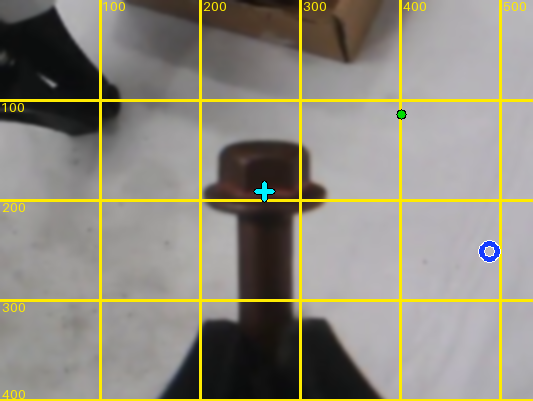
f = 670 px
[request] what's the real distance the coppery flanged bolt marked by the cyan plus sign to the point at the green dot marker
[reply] 22.5 centimetres.
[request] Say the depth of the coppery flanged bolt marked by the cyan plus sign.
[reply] 10.5 centimetres.
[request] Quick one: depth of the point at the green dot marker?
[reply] 31.7 centimetres.
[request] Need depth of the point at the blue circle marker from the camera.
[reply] 28.4 centimetres.
